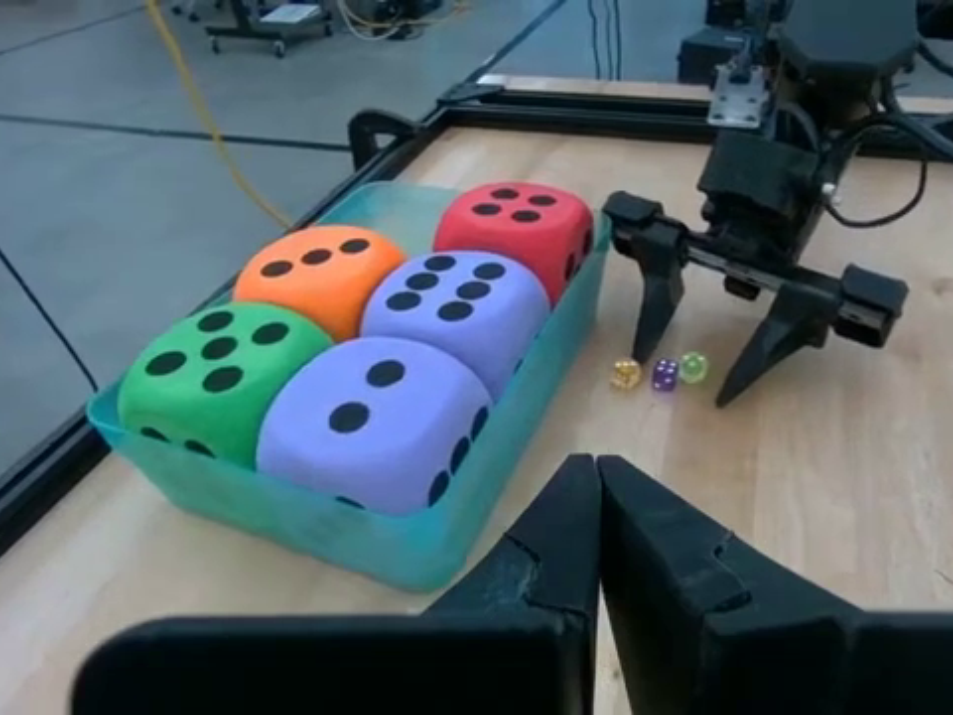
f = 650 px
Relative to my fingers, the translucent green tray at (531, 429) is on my left.
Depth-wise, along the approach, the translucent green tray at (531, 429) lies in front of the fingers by 22.2 cm.
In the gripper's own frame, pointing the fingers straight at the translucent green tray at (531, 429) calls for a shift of 1.3 cm left and 9.8 cm down.
